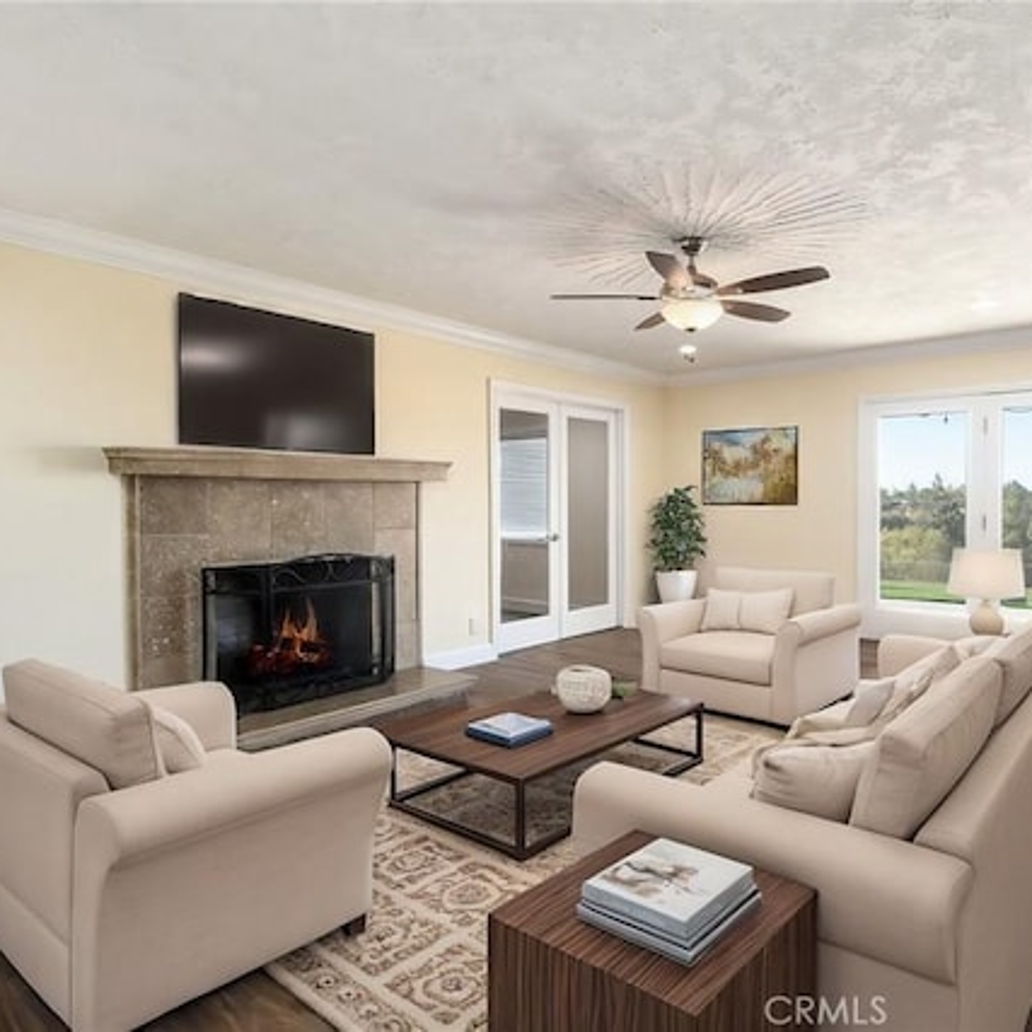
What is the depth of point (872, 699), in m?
2.15
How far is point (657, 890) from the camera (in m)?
1.34
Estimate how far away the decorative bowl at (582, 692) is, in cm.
324.8
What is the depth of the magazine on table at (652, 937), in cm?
128.5
